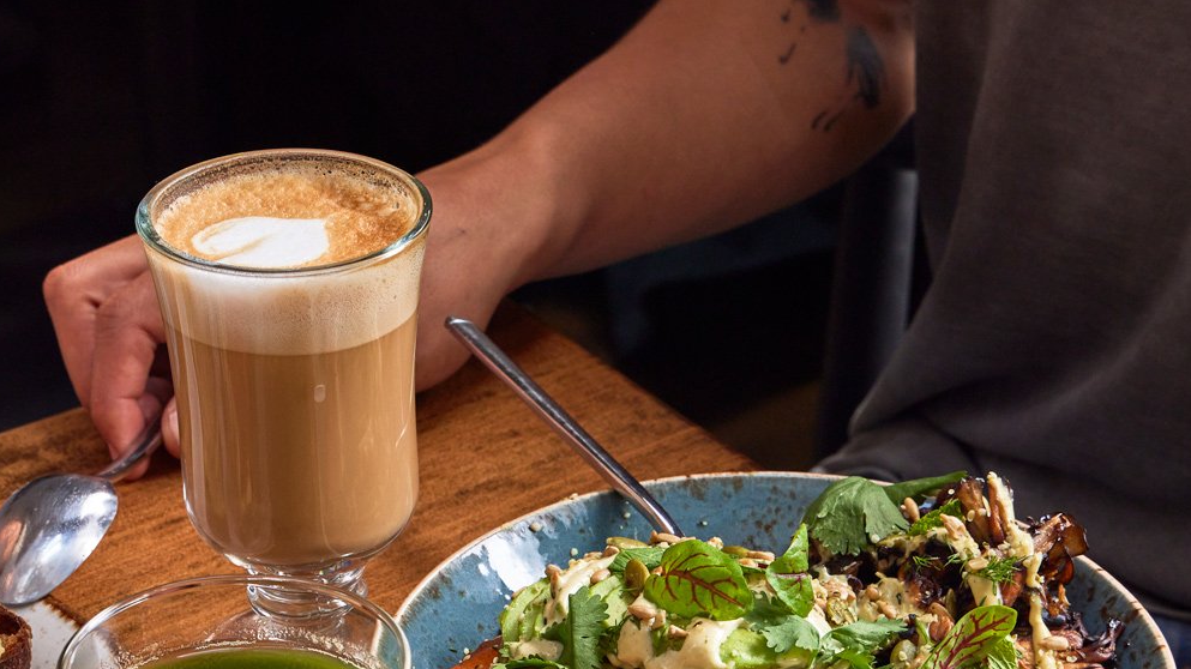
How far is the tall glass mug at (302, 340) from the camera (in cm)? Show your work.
Edge pixels: (283, 149), (283, 575)
Actual size ~ 11.2 cm
Size in the image = 575 - 149 = 426 px
Focal length ~ 3390 px
Distance from the camera = focal length * actual size / size in the image = 3390 * 11.2 / 426 = 89.1 cm
